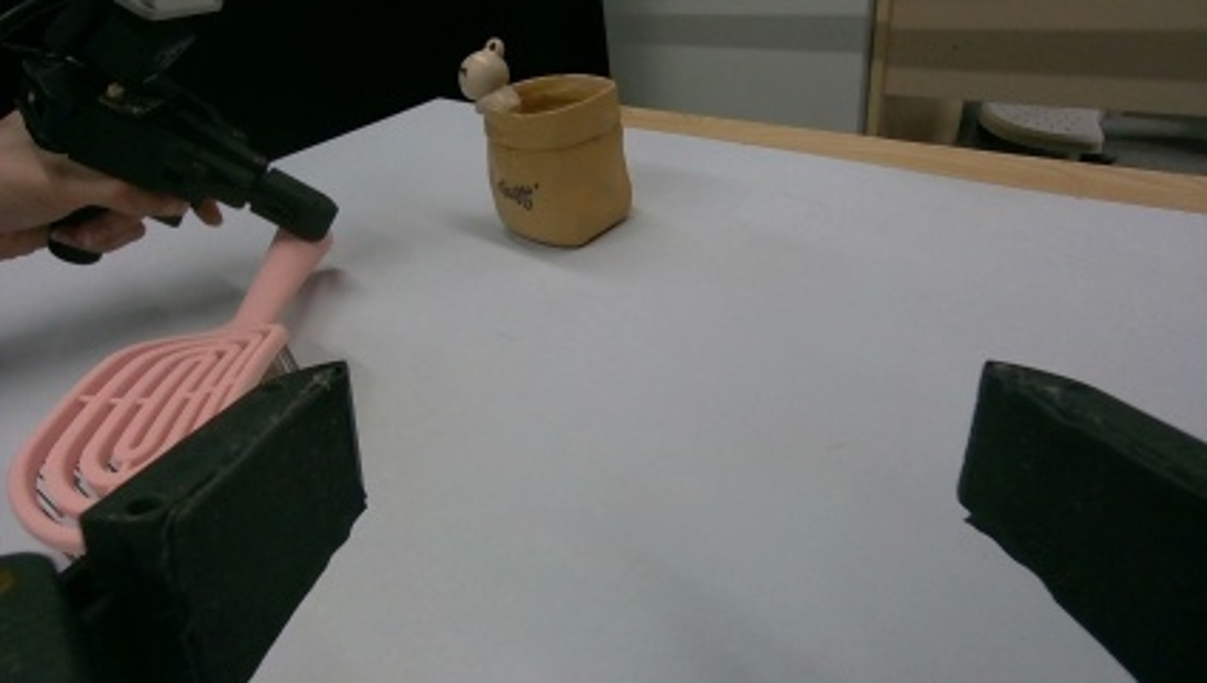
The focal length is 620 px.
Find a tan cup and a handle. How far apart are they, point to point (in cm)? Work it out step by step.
Tan cup: pixel (559, 169), depth ≈ 32.2 cm
Handle: pixel (294, 254), depth ≈ 33.5 cm
Difference in the image plane ≈ 15.1 cm
Depth difference = 33.5 − 32.2 = 1.3 cm
Total distance = √(difference in the image plane² + depth difference²) = √(15.1² + 1.3²) = 15.2 cm
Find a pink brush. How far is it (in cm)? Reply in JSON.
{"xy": [169, 379], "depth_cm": 24.0}
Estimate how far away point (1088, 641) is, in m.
0.146
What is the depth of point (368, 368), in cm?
28.6
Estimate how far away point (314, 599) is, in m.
0.188
